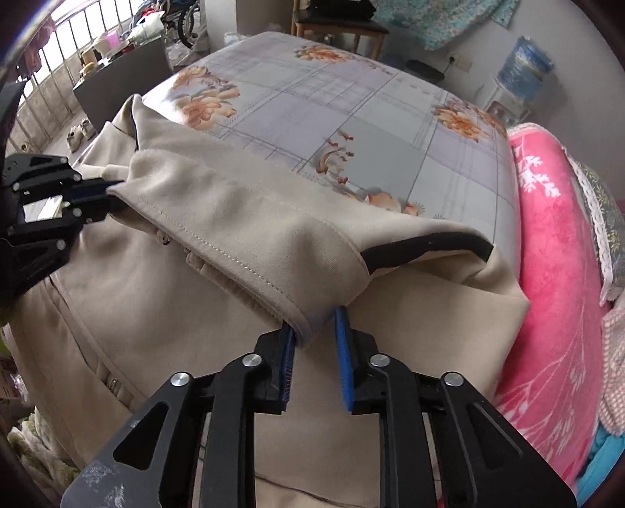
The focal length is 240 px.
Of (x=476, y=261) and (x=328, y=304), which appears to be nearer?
(x=328, y=304)

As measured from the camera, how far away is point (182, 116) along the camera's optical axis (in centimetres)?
22.9

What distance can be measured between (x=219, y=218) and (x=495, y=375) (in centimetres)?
20.7

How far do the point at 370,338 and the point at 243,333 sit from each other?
0.273ft

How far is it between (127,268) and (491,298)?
0.935 feet

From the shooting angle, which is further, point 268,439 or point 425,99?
point 425,99

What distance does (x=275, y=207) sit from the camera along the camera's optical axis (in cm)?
13.3

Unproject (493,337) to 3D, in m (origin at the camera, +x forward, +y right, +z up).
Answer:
(0.130, 0.124, -0.058)

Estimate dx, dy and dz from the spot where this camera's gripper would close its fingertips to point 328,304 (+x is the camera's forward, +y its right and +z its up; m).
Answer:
(-0.014, 0.004, 0.013)

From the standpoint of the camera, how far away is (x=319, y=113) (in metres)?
0.245

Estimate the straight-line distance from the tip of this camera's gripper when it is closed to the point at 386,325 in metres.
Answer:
0.042

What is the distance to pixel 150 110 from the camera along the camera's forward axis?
0.529ft

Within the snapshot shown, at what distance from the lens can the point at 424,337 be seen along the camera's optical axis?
13.9 centimetres

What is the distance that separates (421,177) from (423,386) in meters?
0.212

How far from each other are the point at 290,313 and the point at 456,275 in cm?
12.9

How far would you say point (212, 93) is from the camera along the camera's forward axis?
249 millimetres

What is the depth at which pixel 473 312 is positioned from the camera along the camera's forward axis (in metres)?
0.144

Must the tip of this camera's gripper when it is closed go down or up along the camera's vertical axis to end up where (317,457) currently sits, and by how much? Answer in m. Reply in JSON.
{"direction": "down", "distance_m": 0.078}

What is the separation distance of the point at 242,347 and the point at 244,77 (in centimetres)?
35.6

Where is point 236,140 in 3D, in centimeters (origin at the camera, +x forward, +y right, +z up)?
(21.8, -8.6, 12.1)

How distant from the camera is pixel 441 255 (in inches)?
5.67

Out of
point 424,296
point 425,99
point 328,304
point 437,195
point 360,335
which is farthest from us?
point 425,99

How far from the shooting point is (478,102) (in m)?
1.005

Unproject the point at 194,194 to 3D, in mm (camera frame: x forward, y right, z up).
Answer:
(126, -74, 37)

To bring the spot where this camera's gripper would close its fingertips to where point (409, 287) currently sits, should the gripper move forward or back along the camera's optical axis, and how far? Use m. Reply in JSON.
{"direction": "forward", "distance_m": 0.022}

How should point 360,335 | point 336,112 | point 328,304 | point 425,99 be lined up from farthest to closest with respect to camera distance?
point 425,99, point 336,112, point 328,304, point 360,335

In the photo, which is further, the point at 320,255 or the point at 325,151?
the point at 325,151
